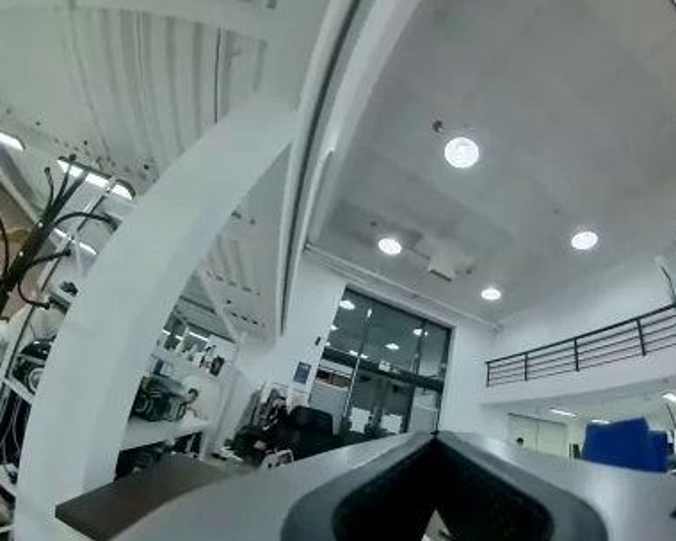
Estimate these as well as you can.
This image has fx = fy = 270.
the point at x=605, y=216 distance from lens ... 3687 mm.
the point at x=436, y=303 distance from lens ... 7009 mm.
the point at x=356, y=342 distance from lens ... 6755 mm.
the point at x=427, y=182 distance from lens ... 5397 mm.
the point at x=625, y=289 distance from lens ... 3488 mm.
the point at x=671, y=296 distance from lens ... 2441 mm.
